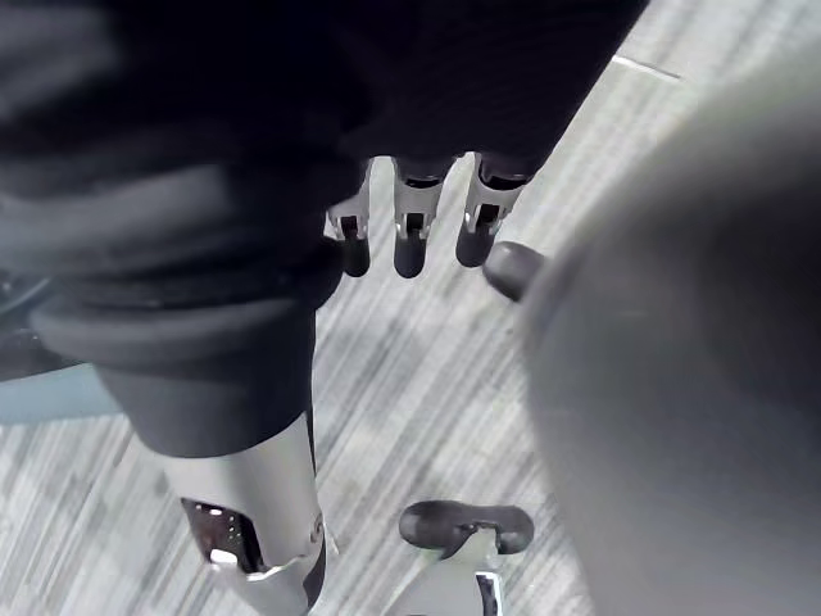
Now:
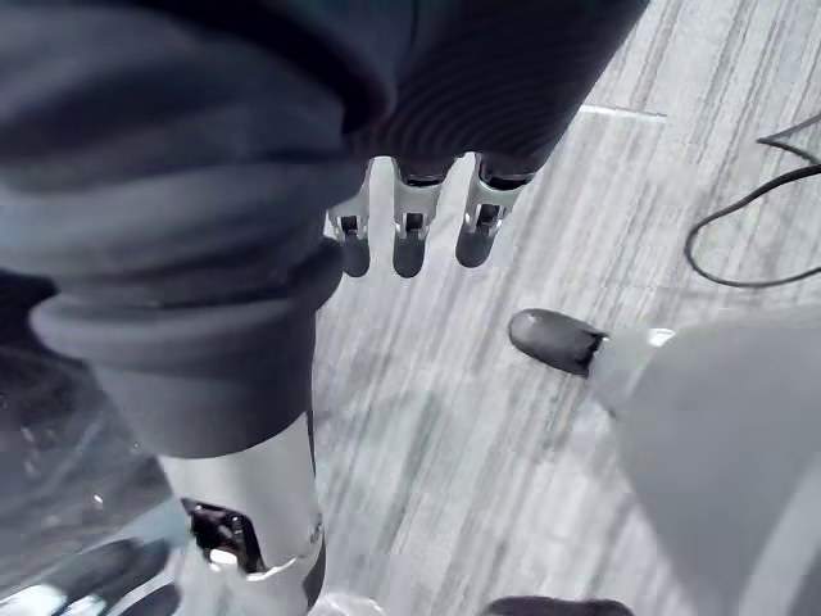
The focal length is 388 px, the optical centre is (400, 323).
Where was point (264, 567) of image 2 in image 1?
on the gripper
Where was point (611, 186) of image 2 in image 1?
[611, 136]
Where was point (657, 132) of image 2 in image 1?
[668, 93]
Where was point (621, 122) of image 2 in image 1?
[636, 75]
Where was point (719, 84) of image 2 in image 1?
[734, 56]
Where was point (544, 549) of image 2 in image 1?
[471, 463]
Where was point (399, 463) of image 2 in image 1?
[354, 369]
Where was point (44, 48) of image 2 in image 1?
on the gripper
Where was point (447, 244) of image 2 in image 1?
hidden
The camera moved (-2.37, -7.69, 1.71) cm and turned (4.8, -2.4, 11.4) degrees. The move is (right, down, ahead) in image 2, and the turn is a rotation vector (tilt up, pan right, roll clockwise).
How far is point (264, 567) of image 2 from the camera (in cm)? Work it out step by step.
In image 1: it moves with the camera, so can't triangulate
Estimated depth ≈ 6.6 cm
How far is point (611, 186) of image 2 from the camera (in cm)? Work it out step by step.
In image 1: (611, 136)
Lens distortion: small
Without the rotation = (611, 136) rotated by (-4.8, 2.4, -11.4) degrees = (586, 133)
Parallax in y = 133 − 186 = -53 px
Pixels from centre = 133 − 323 = -190 px
Depth = (focal length × move down − pixels from centre × move ahead) ÷ parallax = (388 × (-7.69) − (-190) × 1.71) ÷ (-53) = (-2983.72 − (-324.9)) ÷ (-53) = -2658.82 ÷ (-53) = 50.2 cm
